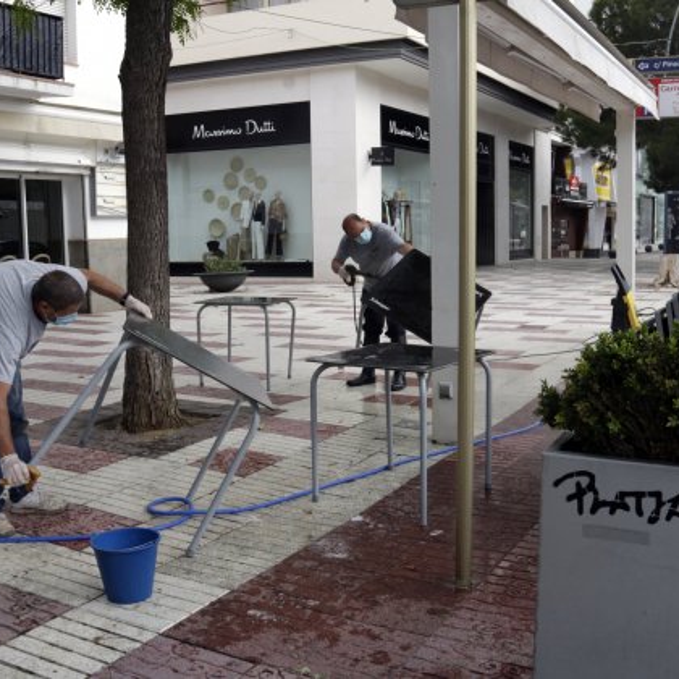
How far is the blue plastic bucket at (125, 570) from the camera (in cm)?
367.0
